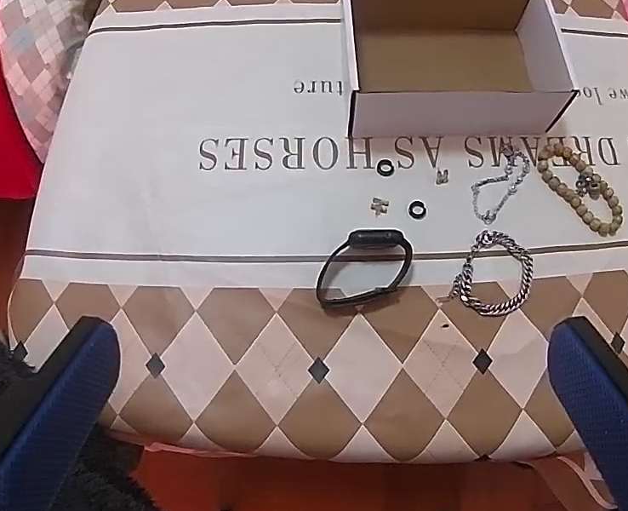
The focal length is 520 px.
How far apart, point to point, are the empty box seen at column 455, row 53 and the point at column 89, row 140, in mm? -> 343 mm.
The empty box seen at column 455, row 53 — depth, in mm? -> 442 mm.
What's the distance from my viewpoint to the point at column 468, row 448, in mm? -> 360 mm.
What's the camera's distance to the point at column 89, row 140, in mm? -> 425 mm.
Estimate how far from the lens the point at column 491, row 472 is. Report lengths in mm. -> 762 mm.
distance from camera to the point at column 587, row 77, in mm? -> 439 mm.
